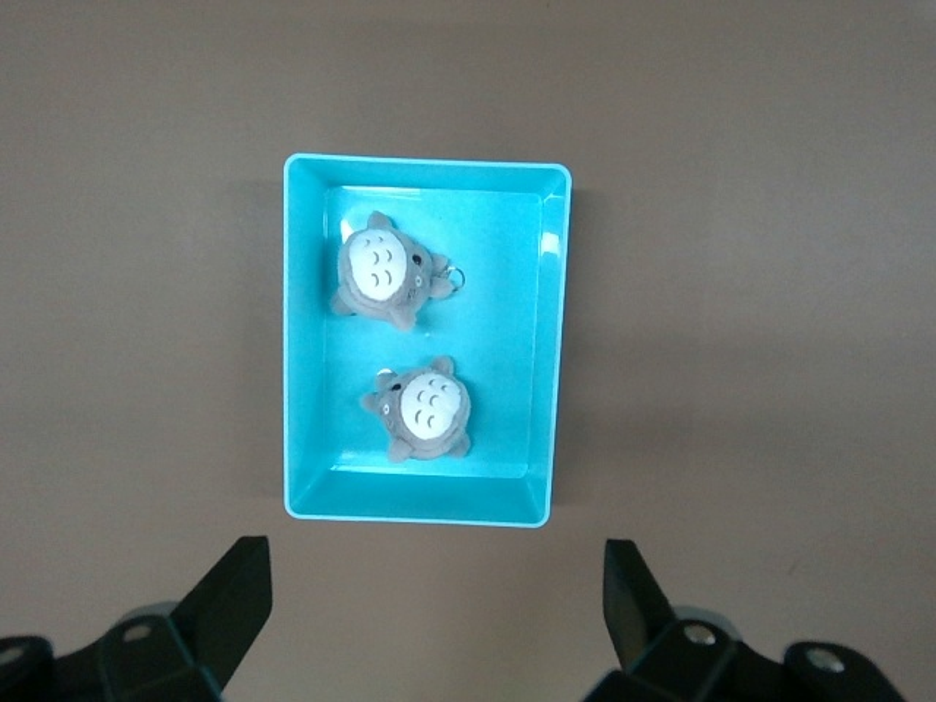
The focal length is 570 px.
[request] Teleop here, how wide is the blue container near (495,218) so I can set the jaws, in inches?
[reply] 9.6
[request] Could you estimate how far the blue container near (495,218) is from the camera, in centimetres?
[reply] 57.7
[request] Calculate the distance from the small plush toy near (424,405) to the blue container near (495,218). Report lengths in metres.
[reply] 0.203
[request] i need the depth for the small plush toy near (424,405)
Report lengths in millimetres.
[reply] 536
